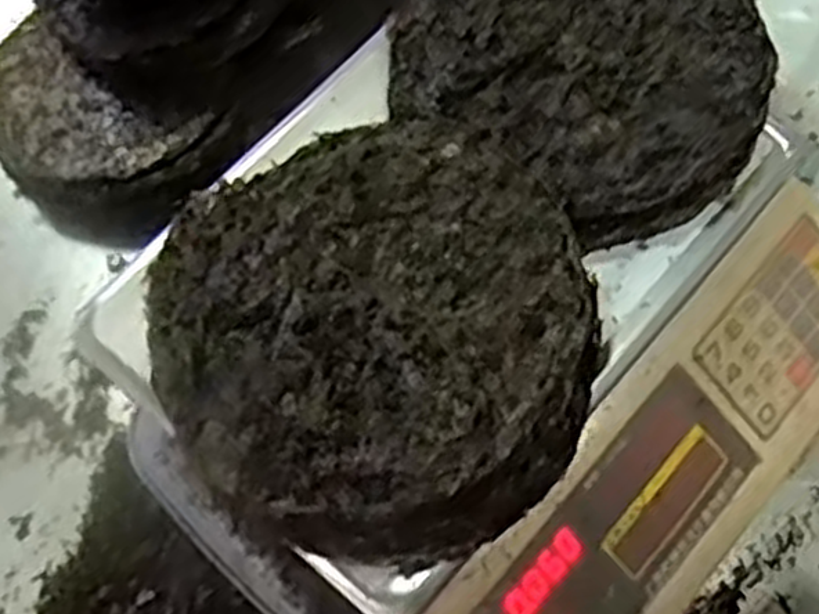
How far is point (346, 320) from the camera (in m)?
0.465
